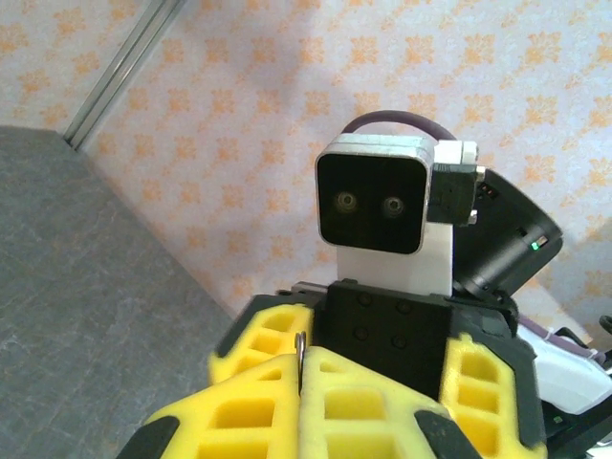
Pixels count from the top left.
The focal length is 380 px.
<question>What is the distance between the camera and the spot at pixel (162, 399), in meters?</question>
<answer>0.503 meters.</answer>
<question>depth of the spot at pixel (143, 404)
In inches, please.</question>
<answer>18.8 inches.</answer>
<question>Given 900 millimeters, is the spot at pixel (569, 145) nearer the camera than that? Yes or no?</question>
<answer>Yes.</answer>
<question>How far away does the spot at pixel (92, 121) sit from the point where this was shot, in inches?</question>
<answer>30.9 inches.</answer>
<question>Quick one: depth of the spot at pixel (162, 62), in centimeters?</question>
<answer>74.6 centimeters.</answer>
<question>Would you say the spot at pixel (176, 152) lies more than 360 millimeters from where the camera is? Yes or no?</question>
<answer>Yes.</answer>
